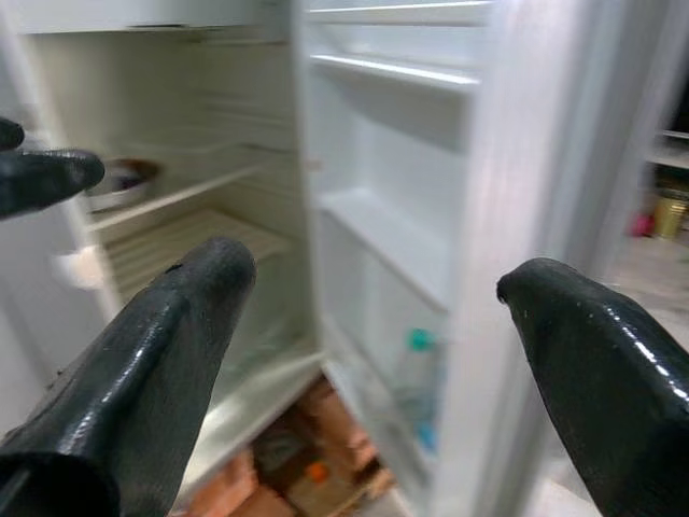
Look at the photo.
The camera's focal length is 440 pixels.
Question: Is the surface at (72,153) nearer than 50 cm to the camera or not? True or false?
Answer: true

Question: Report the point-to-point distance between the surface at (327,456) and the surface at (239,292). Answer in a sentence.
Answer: The surface at (239,292) lies at a distance from the surface at (327,456) of about 88.1 cm.

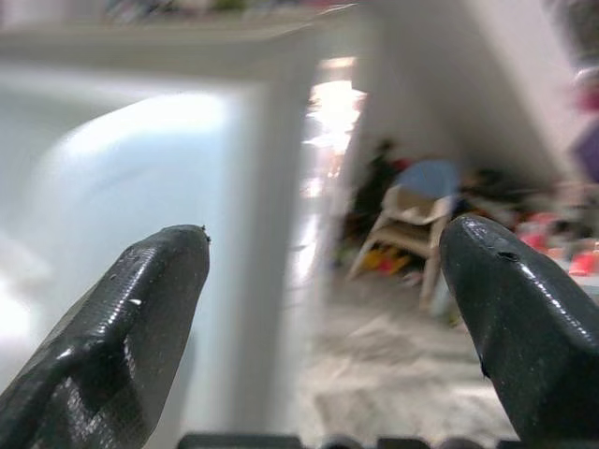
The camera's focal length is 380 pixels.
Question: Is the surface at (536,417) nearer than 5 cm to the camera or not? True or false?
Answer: false

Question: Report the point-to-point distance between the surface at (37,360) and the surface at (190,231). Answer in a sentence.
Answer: The surface at (190,231) lies at a distance from the surface at (37,360) of about 4.2 cm.

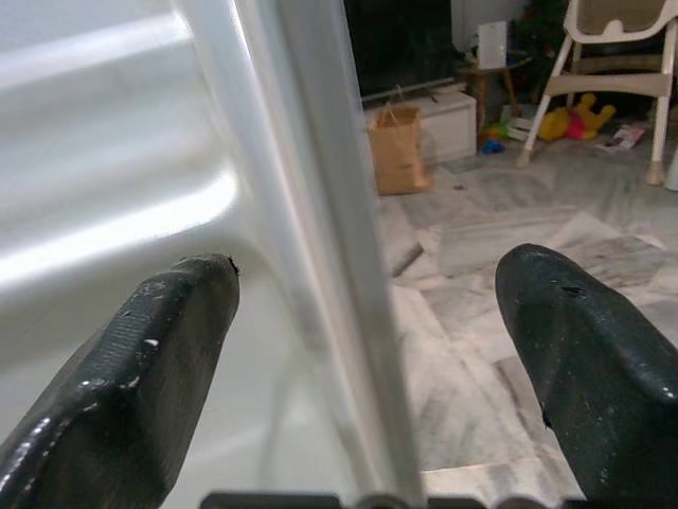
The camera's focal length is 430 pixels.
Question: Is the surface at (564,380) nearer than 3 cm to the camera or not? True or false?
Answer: false

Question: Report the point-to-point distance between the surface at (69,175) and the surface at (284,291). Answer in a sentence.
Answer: The surface at (284,291) lies at a distance from the surface at (69,175) of about 8.1 cm.

